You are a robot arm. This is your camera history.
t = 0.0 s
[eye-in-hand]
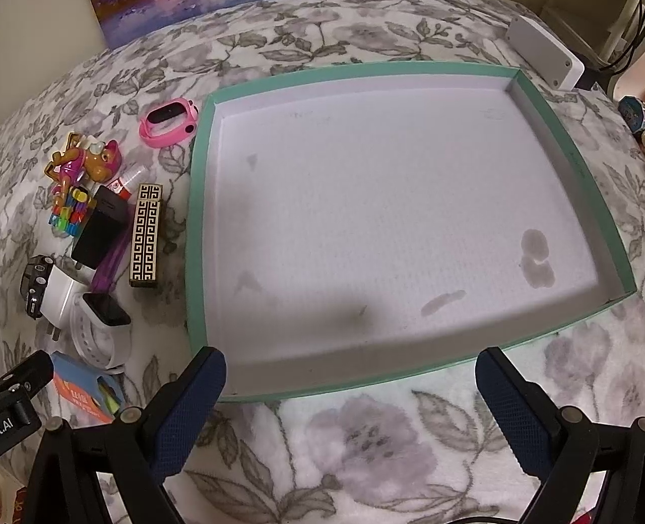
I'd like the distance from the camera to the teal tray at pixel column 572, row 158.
18.1 cm

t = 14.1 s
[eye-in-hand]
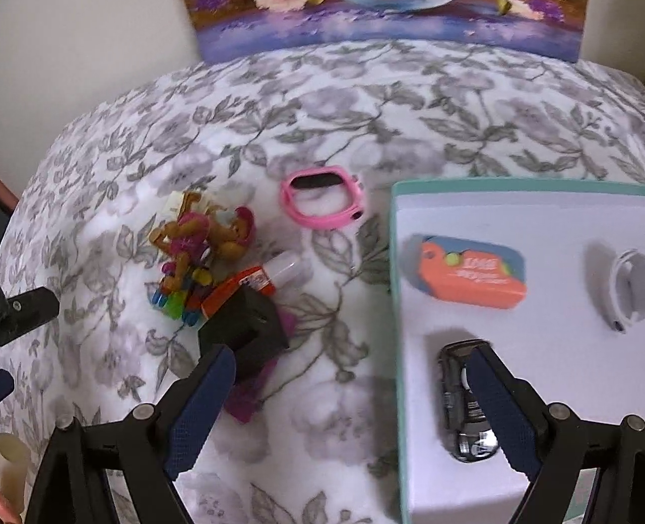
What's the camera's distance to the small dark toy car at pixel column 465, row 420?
13.2 cm

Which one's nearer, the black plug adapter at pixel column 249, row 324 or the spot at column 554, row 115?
The black plug adapter at pixel column 249, row 324

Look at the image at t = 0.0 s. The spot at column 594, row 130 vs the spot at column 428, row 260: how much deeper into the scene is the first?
3.3 cm

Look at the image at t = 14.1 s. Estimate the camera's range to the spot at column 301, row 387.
18.4 cm

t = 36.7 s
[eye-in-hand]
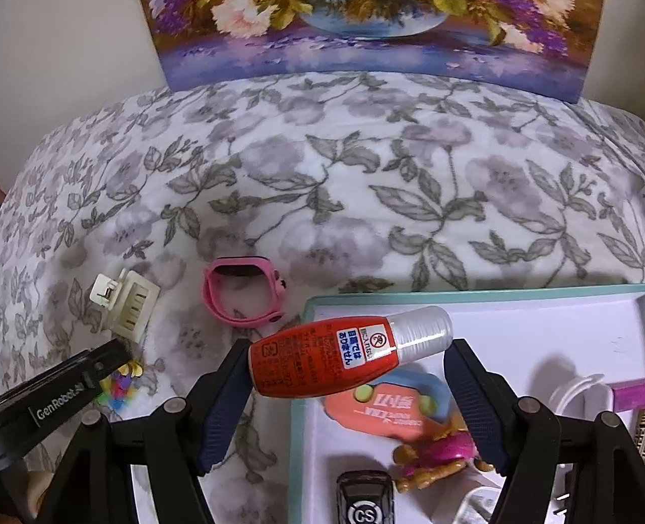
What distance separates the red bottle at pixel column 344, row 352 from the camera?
10.1 cm

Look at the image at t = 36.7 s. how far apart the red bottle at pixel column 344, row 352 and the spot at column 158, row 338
18.2 cm

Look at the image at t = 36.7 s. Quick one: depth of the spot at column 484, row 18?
22.7 cm

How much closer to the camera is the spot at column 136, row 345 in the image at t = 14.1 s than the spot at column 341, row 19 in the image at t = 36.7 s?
5.5 cm

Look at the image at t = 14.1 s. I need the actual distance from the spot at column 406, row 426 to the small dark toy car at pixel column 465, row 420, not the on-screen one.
3.8 cm

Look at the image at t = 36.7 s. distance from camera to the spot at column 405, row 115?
27.7 cm

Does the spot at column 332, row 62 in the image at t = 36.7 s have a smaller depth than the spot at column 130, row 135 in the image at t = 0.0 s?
No

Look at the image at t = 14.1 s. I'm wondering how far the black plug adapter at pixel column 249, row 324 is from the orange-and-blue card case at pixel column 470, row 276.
12.9 cm

